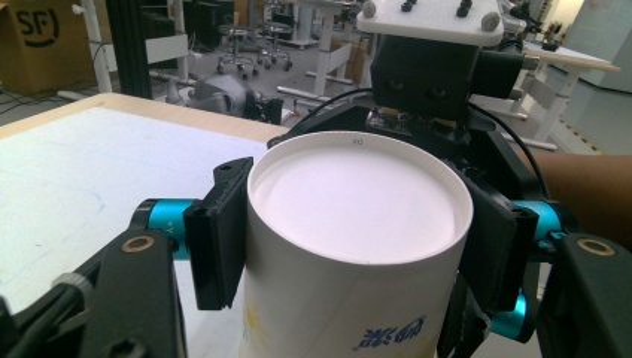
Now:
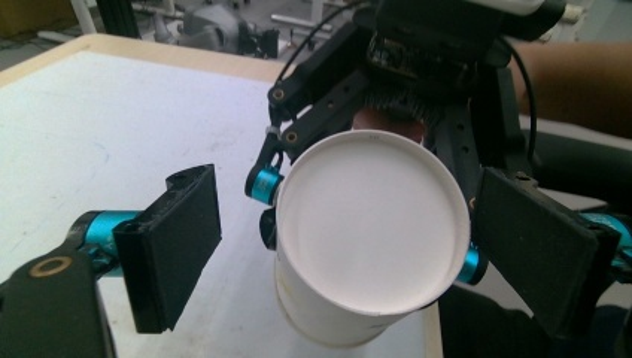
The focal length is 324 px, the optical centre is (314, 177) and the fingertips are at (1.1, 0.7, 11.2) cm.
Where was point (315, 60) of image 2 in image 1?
[313, 121]
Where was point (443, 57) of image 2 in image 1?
[433, 118]
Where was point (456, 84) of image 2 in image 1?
[449, 138]
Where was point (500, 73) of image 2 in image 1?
[491, 135]
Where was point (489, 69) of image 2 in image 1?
[480, 133]
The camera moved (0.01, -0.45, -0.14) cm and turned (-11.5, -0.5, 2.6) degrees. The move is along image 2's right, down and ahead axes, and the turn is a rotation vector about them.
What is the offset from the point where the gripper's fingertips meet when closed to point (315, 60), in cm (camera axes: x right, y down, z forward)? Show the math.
Same point in image 1: (313, 121)
Lens distortion: small
With the camera's turn undone = (313, 121) rotated by (11.5, 0.5, -2.6) degrees = (312, 51)
Disparity in y = 51 − 60 = -9 px, too small to triangulate
Depth by eye ≈ 14.5 cm
Right of the camera = (x − centre x) × depth / focal length = (315 − 314) × 14.5 / 324 = 0.0 cm
Down from the camera = (y − centre y) × depth / focal length = (60 − 177) × 14.5 / 324 = -5.2 cm
Offset = (right, down, depth) − fingertips = (0.0, -5.2, 14.5) − (1.1, 0.7, 11.2) = (-1.1, -5.9, 3.3) cm
Would closing now pinch that exact spot? no
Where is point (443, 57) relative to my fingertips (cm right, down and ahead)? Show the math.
Same point in image 1: (433, 118)
Lens distortion: small, but the point shifts too little to triangulate reliably
Depth by eye ≈ 13.1 cm
Right of the camera = (x − centre x) × depth / focal length = (443 − 314) × 13.1 / 324 = 5.2 cm
Down from the camera = (y − centre y) × depth / focal length = (57 − 177) × 13.1 / 324 = -4.9 cm
Offset = (right, down, depth) − fingertips = (5.2, -4.9, 13.1) − (1.1, 0.7, 11.2) = (4.1, -5.6, 1.9) cm
Would closing now pinch that exact spot? no
